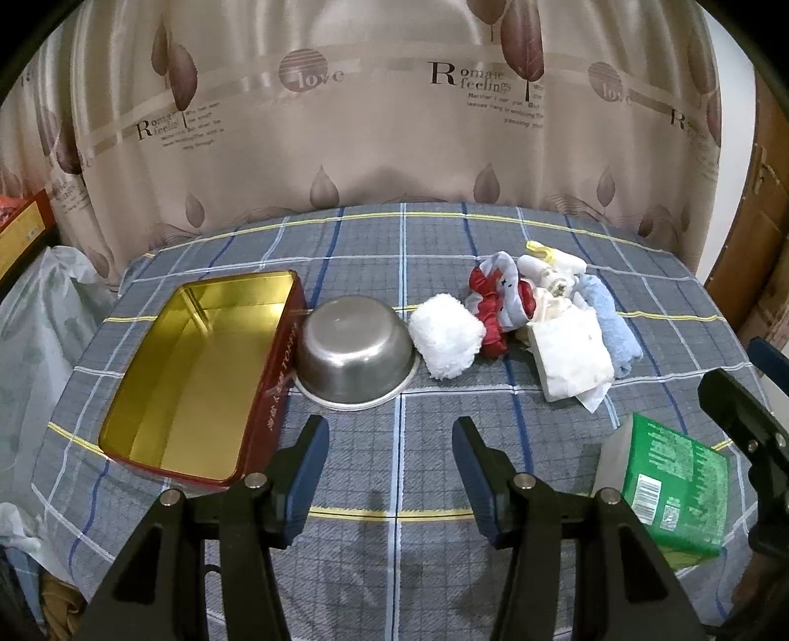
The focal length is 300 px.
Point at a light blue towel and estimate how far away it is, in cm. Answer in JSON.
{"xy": [613, 328], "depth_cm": 24.1}
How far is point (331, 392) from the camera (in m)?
0.256
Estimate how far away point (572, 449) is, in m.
0.212
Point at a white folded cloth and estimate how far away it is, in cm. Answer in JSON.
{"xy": [571, 353], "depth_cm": 22.9}
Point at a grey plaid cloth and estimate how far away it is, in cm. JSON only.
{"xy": [404, 237], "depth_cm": 44.7}
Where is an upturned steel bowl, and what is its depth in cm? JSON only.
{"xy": [353, 348], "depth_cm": 25.1}
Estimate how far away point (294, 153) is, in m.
0.413
